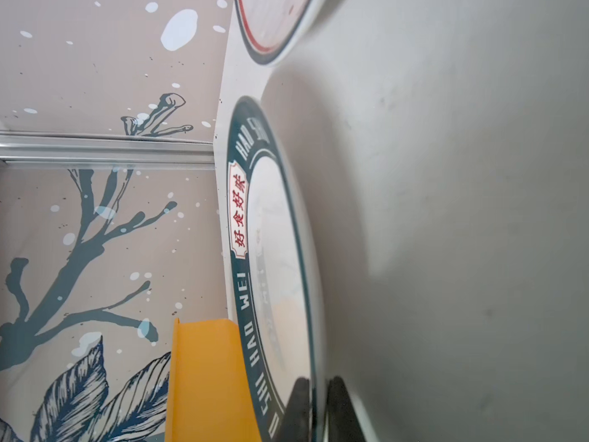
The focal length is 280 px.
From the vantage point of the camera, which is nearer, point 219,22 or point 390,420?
point 390,420

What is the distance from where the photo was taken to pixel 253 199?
0.189 m

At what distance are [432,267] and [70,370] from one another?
60.8 centimetres

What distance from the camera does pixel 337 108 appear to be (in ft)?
0.306

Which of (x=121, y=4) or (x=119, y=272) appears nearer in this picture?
(x=121, y=4)

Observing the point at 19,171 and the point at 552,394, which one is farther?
the point at 19,171

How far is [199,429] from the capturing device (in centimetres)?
19.3

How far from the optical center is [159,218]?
55.2 centimetres

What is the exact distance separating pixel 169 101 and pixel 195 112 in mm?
40

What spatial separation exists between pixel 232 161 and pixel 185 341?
0.191 metres

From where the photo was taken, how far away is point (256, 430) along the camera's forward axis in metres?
0.202

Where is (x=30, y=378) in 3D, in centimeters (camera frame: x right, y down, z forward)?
(-39.9, 22.5, 46.4)

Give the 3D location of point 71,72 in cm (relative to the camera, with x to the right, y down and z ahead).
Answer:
(-26.4, -16.5, 36.9)

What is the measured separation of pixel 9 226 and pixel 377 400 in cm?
61.7

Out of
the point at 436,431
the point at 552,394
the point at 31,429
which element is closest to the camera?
the point at 552,394

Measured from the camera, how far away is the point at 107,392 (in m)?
0.489

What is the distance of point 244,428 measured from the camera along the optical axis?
0.659ft

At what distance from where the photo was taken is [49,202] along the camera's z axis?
50.6 cm

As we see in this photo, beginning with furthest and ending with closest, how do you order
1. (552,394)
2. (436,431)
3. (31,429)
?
(31,429)
(436,431)
(552,394)

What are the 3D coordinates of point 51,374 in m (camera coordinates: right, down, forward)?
(-0.375, 0.225, 0.472)

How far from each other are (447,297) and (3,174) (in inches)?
25.91

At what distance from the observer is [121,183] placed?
0.541 meters

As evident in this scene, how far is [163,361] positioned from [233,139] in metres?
0.482
